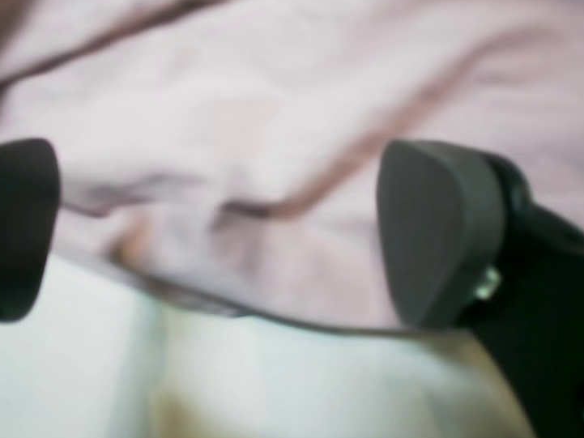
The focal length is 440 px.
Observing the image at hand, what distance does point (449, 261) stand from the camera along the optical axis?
7.2cm

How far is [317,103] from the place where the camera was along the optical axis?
151 mm

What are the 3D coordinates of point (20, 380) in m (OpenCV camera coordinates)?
(-0.108, 0.065, 0.164)

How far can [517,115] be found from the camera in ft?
0.494

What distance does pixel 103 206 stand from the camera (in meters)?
0.146

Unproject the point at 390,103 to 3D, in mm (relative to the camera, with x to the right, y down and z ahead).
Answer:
(31, -38, 150)

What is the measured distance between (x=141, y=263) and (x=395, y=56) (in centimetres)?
11.1

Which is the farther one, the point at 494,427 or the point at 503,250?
the point at 494,427

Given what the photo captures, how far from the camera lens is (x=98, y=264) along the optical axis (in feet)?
0.500

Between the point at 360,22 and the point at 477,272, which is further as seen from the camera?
the point at 360,22

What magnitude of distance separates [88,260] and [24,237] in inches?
3.14

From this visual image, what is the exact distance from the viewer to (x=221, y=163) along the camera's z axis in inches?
5.67

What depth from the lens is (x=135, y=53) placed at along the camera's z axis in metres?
0.153

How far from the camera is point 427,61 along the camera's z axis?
152mm

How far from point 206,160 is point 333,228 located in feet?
0.156

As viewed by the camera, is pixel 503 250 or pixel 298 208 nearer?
pixel 503 250

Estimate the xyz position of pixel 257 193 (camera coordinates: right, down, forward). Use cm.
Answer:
(-1.1, -0.9, 14.3)

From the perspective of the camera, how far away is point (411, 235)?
0.082 m

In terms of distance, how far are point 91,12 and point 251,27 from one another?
59 mm

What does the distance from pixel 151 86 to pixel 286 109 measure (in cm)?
4.9

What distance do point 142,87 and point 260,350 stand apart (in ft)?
0.346
